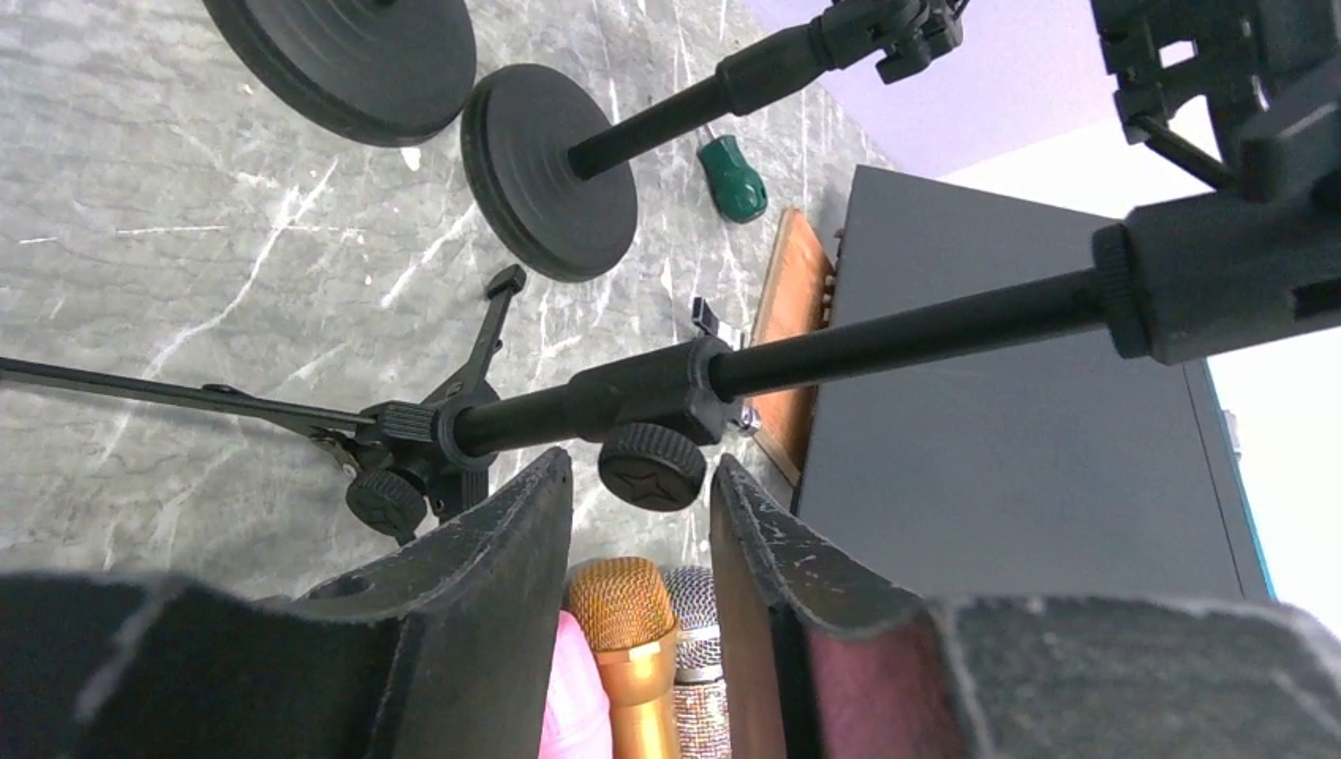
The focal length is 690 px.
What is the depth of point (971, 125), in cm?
83.8
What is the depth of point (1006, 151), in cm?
91.0
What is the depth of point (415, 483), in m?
0.196
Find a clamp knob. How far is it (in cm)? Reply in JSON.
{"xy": [652, 465], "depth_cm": 13.2}
